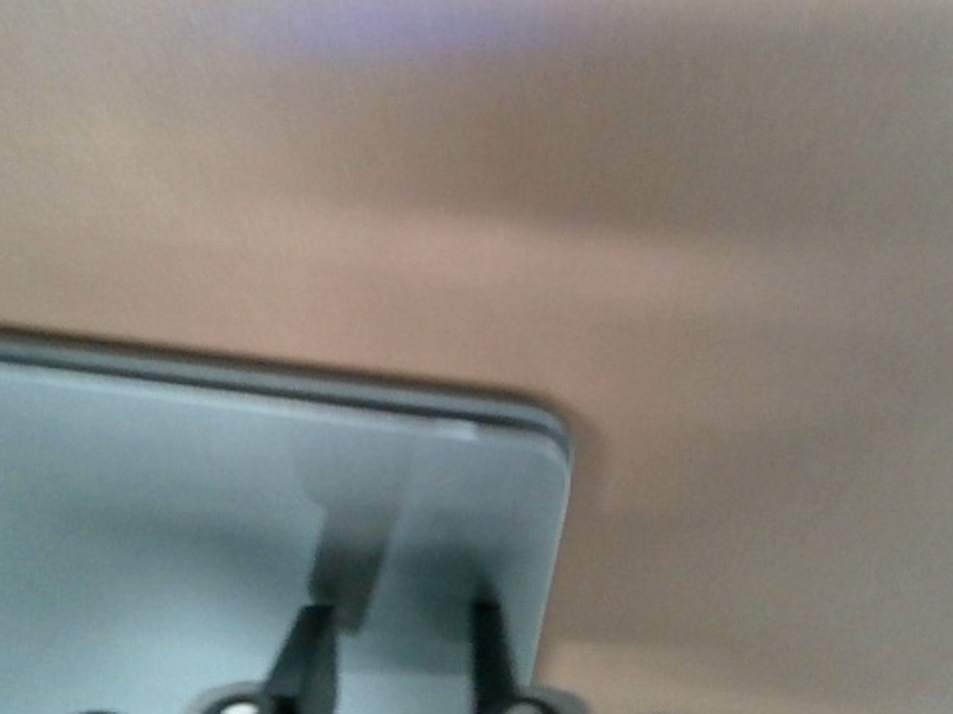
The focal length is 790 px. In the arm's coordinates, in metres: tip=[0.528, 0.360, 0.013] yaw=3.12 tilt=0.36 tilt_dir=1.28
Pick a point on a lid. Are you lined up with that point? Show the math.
Lid: at (69, 508)
Spot straight below the gripper: (412, 622)
Gap right in the image ≈ -0.073 m
Gap up in the image ≈ 0.027 m
Image right, in the arm's axes = (cos(yaw), sin(yaw)) = (cos(3.12), sin(3.12)) = (-1.000, 0.022)
Image up, in the arm's axes = (-sin(yaw), cos(yaw)) = (-0.022, -1.000)
Move = gap right · image right + gap up · image up = -0.073 · (-1.000, 0.022) + 0.027 · (-0.022, -1.000) = (0.072, -0.029) m
Target = tip + move = (0.528, 0.360) + (0.072, -0.029) = (0.600, 0.331) m
Length of the move = √(0.072² + (-0.029)²) = 0.078 m
Lined up (within 0.02 m)? 0.078 ≥ 0.02, so no
